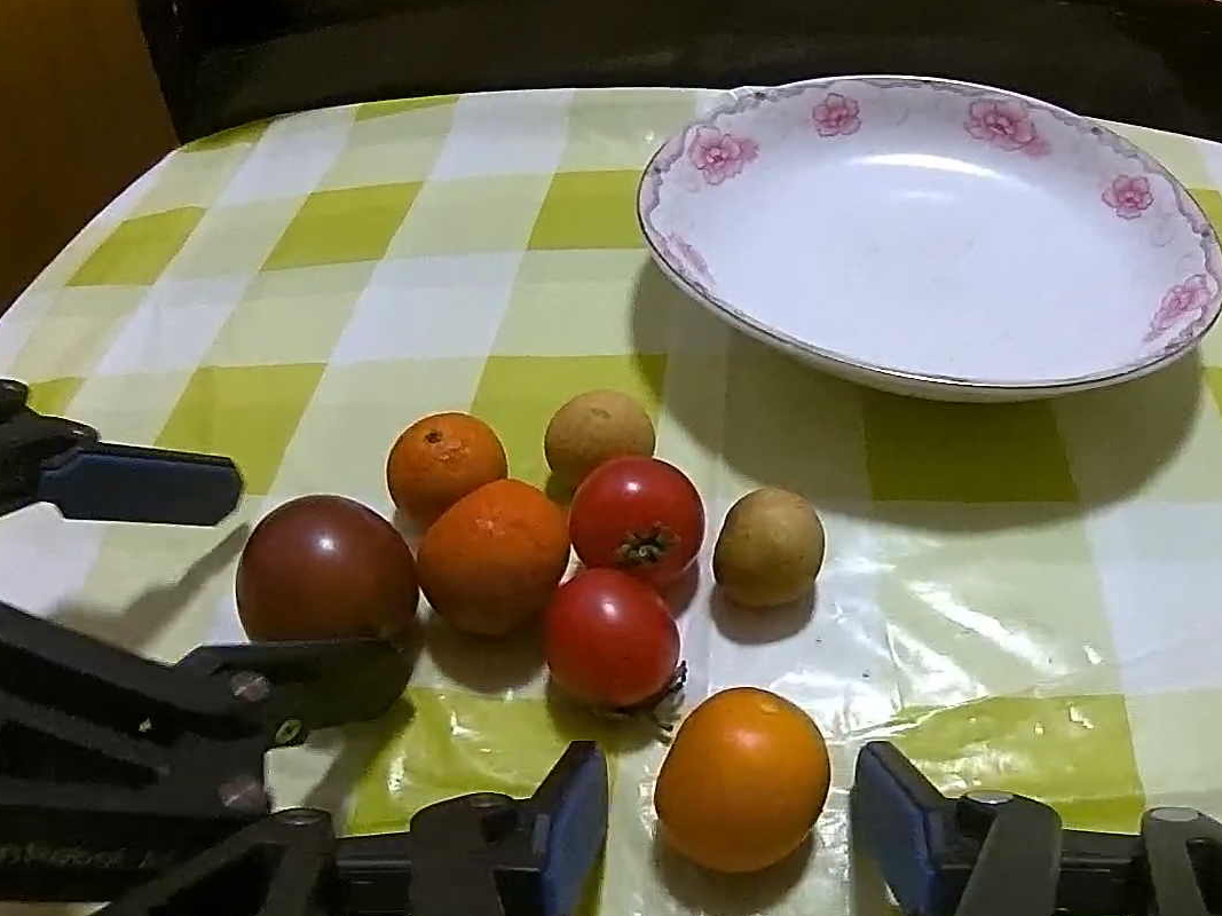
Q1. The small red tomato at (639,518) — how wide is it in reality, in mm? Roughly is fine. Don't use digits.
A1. Twenty-eight millimetres.

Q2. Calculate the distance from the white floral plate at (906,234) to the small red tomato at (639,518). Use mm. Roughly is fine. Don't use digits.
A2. One hundred fifty-three millimetres.

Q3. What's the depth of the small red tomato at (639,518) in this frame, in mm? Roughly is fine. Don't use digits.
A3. One hundred seventy-five millimetres.

